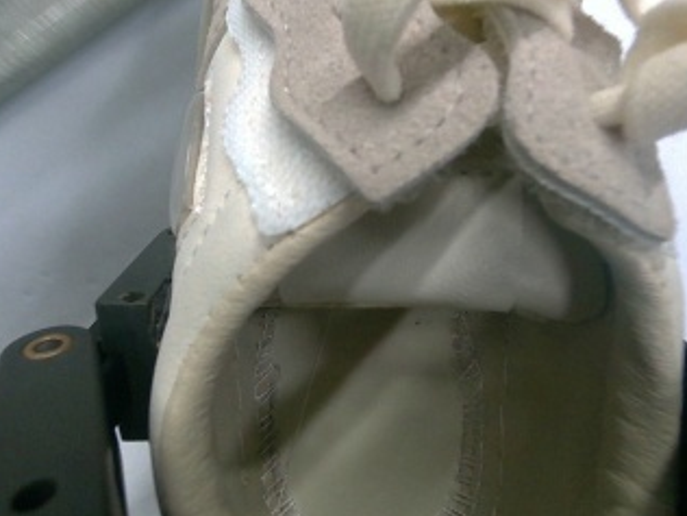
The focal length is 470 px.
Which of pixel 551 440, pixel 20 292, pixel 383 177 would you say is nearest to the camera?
pixel 383 177

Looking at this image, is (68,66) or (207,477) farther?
(68,66)

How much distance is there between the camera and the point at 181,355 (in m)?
0.061

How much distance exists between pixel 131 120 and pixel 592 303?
117 mm

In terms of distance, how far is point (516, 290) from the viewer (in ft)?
0.207

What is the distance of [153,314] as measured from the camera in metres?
0.076

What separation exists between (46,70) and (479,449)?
0.142m

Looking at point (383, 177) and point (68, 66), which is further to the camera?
point (68, 66)

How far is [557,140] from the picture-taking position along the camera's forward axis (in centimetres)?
5.2

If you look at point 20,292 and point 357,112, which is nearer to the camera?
point 357,112

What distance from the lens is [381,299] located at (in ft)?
0.213

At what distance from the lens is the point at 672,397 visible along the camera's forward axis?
6.2cm

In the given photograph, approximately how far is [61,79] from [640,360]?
145 millimetres

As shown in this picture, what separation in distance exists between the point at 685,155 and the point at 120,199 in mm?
158

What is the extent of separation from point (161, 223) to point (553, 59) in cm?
9.7

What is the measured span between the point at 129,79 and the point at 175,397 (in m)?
0.100

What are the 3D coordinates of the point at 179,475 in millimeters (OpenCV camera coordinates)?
(-22, 29, 63)

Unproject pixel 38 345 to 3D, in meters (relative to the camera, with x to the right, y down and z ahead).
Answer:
(-0.047, 0.013, 0.071)

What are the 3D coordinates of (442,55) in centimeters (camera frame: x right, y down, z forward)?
(1.1, -2.3, 5.5)

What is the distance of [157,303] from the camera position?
0.077m

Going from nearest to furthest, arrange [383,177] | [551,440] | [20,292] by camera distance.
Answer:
[383,177] < [551,440] < [20,292]

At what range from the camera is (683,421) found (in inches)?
2.56

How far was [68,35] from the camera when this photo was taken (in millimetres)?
128
